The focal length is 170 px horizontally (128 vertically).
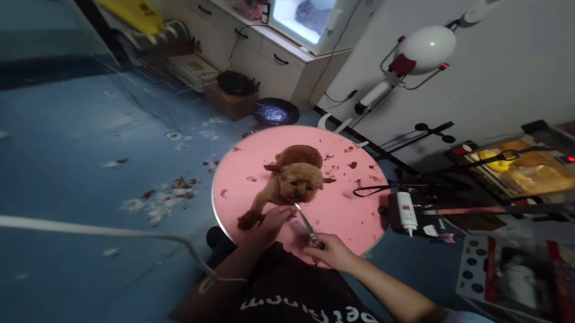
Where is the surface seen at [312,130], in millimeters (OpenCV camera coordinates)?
(124, -197, 818)

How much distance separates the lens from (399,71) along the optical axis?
0.748m

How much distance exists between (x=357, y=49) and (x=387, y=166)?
1.499 meters

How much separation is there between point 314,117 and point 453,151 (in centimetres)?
125.0

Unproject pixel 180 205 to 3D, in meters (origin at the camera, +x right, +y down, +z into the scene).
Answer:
(-0.769, 0.414, 1.413)

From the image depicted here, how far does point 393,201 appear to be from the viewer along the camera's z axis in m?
0.622

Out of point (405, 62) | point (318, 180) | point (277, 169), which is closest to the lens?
point (318, 180)

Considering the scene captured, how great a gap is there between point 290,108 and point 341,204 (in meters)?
0.892

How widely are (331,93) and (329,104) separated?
151 millimetres

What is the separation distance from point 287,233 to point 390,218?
1.235 ft

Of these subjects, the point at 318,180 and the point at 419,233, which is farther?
the point at 419,233

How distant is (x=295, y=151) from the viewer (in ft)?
2.006

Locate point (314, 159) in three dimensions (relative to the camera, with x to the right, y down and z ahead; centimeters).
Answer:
(9.7, -1.0, 61.9)

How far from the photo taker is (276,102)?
1.249m

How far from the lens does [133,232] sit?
1.349 meters

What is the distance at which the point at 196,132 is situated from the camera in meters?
1.618

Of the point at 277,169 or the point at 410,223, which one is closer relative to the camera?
the point at 277,169

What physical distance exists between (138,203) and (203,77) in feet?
4.507

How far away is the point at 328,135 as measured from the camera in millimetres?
828

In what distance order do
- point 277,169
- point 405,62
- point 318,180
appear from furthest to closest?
point 405,62
point 277,169
point 318,180

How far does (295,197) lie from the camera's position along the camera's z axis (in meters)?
0.428

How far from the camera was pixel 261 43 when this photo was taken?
3.448 ft
